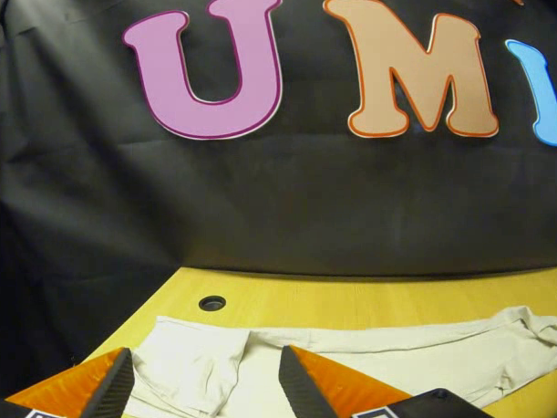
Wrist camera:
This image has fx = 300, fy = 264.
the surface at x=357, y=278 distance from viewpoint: 59cm
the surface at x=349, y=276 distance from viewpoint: 60cm
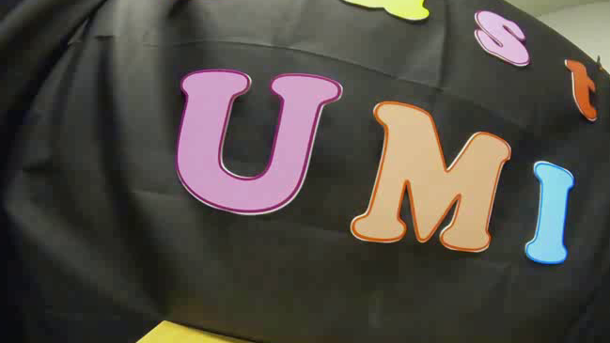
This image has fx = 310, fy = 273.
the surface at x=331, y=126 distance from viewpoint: 56cm
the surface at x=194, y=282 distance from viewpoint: 57cm
